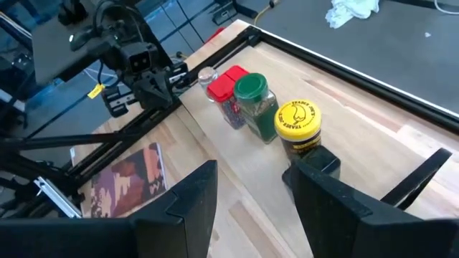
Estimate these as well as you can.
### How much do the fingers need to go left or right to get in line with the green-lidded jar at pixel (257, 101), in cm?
Right by 1.8 cm.

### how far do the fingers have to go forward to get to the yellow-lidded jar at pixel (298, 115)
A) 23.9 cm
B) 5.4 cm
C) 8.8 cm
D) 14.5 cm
D

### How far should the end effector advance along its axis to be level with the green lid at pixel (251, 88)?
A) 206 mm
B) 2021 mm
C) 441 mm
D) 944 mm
A

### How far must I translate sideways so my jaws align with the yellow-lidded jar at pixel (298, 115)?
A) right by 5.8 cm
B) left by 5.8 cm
A

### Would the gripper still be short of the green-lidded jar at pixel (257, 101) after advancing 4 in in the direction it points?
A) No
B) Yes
B

